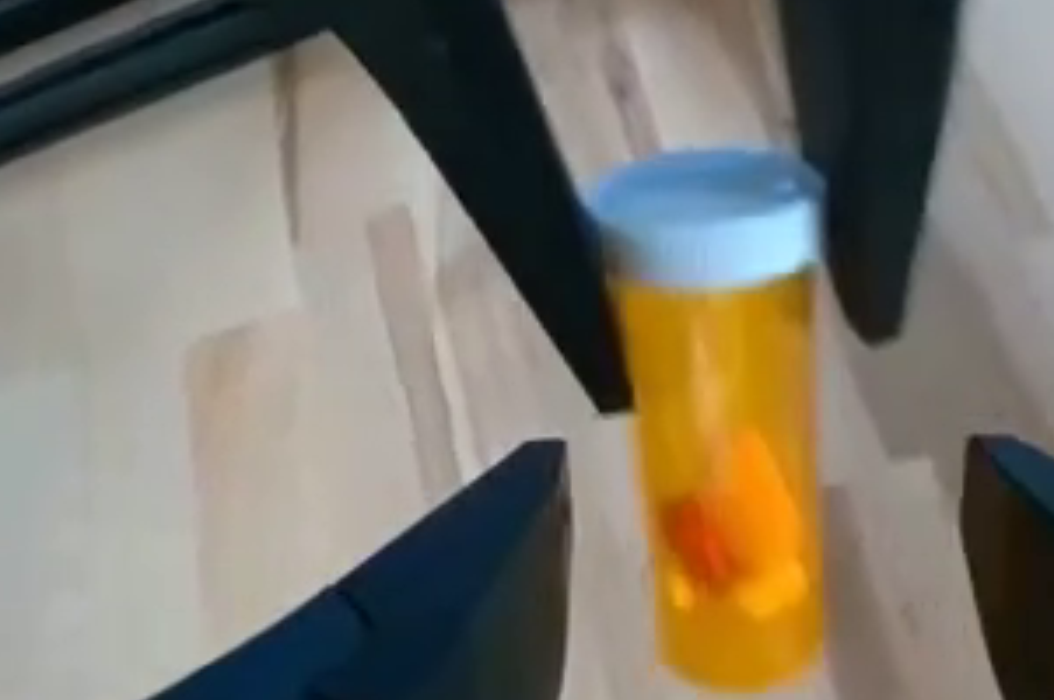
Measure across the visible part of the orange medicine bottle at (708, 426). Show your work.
Physical span ≈ 6.0 cm
Opposite edges: (704, 151), (713, 687)
Span in pixels = √((713 − 704)² + (687 − 151)²) = 536 px
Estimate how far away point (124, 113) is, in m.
0.433
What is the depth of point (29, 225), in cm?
42.3
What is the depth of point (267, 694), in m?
0.061
